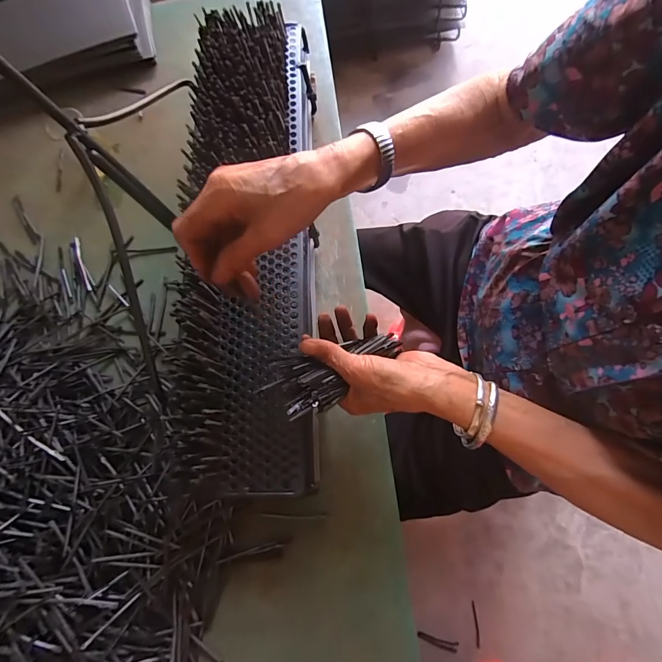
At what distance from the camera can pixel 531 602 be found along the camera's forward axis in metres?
0.898

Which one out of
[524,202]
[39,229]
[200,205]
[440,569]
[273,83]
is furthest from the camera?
[524,202]

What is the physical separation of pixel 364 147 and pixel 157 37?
0.576 metres

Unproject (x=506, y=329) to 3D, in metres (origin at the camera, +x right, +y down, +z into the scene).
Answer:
(0.191, -0.001, 0.382)

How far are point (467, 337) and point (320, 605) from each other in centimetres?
36.9

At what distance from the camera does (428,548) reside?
882 millimetres

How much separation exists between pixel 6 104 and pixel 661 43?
2.785 ft

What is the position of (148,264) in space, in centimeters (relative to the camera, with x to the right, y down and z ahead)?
(-26.5, -9.6, 53.2)

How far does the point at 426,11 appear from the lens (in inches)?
47.50

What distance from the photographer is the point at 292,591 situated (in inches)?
15.63

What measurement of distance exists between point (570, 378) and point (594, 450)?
0.059 m

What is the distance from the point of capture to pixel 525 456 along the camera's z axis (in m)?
0.284

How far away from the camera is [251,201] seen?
258 mm

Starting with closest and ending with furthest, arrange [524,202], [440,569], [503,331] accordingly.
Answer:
1. [503,331]
2. [440,569]
3. [524,202]

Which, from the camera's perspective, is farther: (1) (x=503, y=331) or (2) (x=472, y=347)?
(2) (x=472, y=347)

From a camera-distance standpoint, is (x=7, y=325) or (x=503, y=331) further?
(x=7, y=325)

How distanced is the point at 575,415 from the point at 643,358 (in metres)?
0.106

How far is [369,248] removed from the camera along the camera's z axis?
0.606 m

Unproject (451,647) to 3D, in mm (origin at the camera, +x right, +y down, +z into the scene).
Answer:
(292, 762, 848)

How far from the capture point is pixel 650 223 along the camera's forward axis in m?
0.216

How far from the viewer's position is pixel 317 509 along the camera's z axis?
1.359 ft

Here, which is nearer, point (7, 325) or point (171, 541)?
point (171, 541)

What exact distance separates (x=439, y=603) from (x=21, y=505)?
2.983 feet
